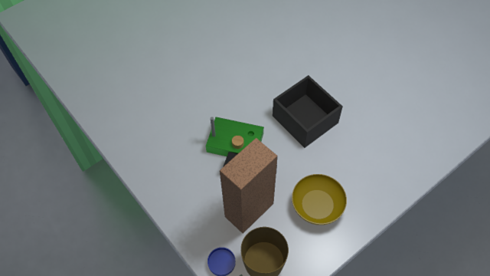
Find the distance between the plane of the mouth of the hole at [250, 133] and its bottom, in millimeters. Roughly 10 mm
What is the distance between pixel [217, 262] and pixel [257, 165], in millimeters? Roughly 236 mm
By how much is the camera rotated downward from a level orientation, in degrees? Roughly 59°
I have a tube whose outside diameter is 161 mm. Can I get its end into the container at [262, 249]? No
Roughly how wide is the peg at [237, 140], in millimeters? Roughly 25 mm
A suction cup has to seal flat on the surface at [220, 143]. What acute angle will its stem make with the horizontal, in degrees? Roughly 90°
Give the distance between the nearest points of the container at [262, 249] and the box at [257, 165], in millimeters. Roughly 26 mm
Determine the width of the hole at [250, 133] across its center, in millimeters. Roughly 14 mm
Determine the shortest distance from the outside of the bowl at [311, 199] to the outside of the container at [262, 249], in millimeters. Roughly 67 mm
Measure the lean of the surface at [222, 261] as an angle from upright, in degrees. Roughly 90°
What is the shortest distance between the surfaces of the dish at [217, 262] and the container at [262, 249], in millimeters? Roughly 15 mm
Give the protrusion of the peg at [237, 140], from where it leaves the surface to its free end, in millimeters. Roughly 14 mm
